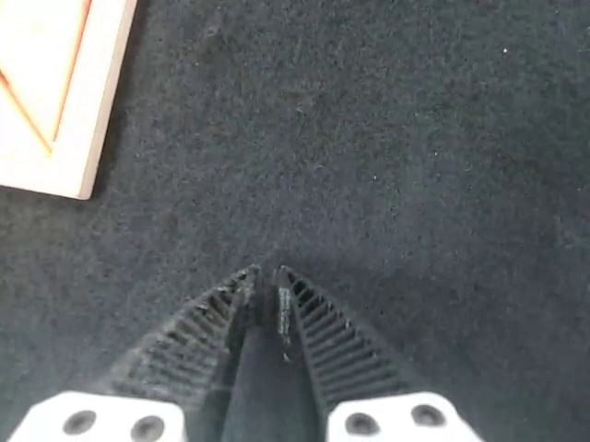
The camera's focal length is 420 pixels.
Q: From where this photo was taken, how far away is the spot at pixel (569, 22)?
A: Close to 14.6 cm.
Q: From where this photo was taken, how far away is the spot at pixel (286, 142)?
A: Close to 14.0 cm.
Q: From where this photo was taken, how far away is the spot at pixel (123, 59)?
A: Close to 14.0 cm.
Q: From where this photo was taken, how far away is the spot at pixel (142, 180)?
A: Close to 13.8 cm.
